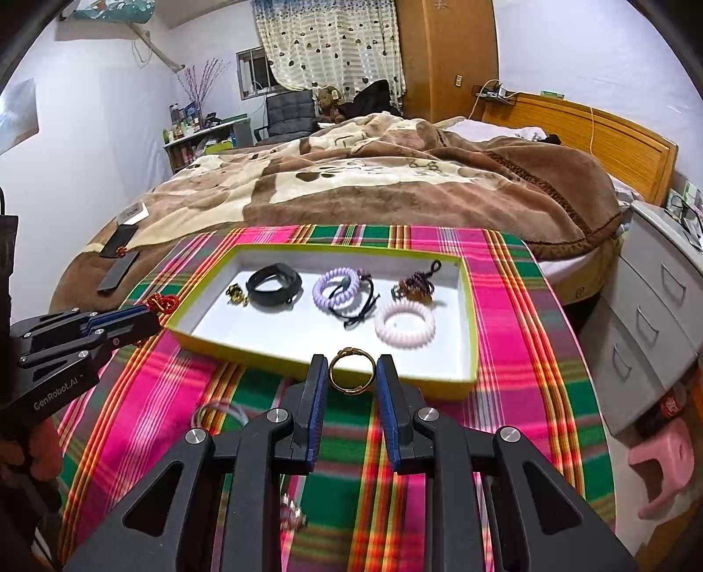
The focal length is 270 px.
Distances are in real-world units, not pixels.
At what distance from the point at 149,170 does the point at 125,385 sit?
88.72 inches

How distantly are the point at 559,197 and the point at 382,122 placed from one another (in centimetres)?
95.4

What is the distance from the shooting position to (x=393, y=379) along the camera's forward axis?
9.8 centimetres

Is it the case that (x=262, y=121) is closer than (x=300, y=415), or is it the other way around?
(x=300, y=415)

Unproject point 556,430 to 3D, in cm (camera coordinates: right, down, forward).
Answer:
(16.3, 10.7, 14.6)

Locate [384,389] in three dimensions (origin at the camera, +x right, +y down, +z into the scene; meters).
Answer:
(0.013, 0.034, 0.094)

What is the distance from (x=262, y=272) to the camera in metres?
0.307

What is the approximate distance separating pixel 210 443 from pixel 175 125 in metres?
2.860

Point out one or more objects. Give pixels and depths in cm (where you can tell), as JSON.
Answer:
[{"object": "clear thin hoop", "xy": [219, 412]}, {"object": "small gold trinket", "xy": [237, 296], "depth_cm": 29.0}, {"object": "lilac coiled hair tie", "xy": [336, 288]}, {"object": "thin gold ring", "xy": [352, 370]}, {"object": "black rubbery wristband", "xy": [274, 281]}, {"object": "black elastic cord", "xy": [360, 317]}]

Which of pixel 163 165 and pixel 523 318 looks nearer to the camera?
pixel 523 318

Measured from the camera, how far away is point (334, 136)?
1159mm

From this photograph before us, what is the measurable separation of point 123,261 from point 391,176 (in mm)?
787

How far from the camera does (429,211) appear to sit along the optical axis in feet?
1.854

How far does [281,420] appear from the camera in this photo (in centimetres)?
7.3

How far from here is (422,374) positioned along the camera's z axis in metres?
0.206

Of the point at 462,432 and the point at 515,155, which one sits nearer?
the point at 462,432

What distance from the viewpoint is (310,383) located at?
0.095 meters

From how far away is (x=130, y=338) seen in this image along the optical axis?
0.425 feet
